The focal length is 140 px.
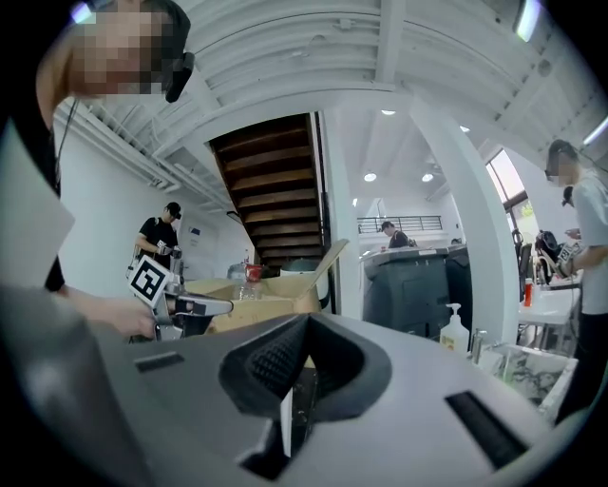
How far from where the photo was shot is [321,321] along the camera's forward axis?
0.093 meters

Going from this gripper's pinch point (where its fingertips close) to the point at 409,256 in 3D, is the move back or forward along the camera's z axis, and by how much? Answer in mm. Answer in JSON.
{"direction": "forward", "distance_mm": 608}

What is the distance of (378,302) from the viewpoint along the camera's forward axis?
2.575 ft

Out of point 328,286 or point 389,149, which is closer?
point 328,286

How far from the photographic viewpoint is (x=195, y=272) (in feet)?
8.118

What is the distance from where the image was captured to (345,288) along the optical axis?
2.246ft

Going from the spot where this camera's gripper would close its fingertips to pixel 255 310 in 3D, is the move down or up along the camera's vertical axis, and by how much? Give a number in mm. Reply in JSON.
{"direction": "down", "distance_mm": 201}

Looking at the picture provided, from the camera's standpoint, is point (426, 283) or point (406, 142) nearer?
point (426, 283)

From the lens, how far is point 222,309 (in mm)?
231

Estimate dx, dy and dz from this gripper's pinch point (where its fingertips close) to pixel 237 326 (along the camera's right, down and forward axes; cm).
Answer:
(-27.5, 28.7, 38.3)

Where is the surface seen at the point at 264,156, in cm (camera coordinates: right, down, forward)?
(-52.8, -104.5, 156.7)

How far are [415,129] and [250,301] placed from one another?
303.4 cm

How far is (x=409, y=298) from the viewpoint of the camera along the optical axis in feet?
2.274

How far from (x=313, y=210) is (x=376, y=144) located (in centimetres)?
167.9

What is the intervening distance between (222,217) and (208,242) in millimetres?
695

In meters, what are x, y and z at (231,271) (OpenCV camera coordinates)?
(-1.029, 0.403, 1.777)

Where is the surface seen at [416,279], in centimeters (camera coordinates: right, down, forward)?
(64.1, 22.1, 71.1)

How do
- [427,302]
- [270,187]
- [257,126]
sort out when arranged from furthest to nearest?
1. [270,187]
2. [257,126]
3. [427,302]

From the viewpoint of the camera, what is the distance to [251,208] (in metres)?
2.084

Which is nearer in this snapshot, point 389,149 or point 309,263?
point 309,263

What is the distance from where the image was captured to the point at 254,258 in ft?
8.958

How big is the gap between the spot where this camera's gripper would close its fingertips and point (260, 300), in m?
0.441

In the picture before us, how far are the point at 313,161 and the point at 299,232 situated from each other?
1111 millimetres

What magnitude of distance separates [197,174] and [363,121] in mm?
2688

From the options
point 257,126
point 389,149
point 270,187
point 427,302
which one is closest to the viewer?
point 427,302

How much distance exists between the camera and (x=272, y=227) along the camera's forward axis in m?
2.341

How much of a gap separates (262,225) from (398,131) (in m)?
2.770
